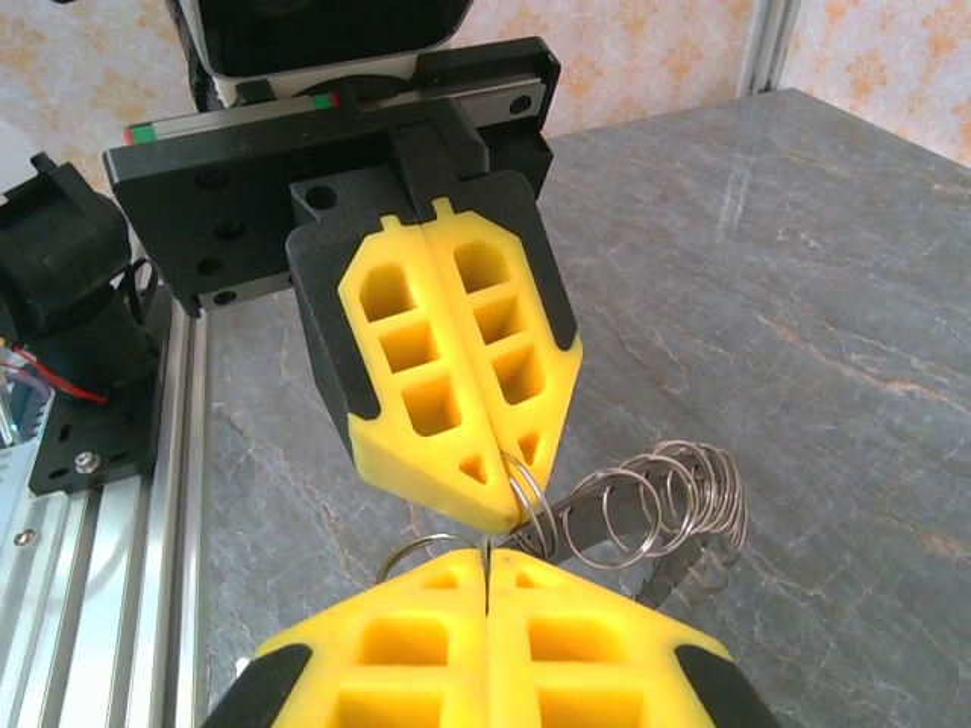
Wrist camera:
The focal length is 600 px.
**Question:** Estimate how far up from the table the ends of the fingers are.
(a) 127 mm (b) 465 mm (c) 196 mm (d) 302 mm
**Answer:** (c) 196 mm

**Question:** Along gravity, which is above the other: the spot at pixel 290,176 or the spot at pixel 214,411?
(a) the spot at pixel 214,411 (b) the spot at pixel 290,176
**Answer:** (b) the spot at pixel 290,176

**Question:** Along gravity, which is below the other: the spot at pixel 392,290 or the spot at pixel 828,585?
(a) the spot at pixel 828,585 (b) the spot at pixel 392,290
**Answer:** (a) the spot at pixel 828,585

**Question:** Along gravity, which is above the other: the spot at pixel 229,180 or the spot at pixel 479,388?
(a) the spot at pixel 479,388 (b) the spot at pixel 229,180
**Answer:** (b) the spot at pixel 229,180

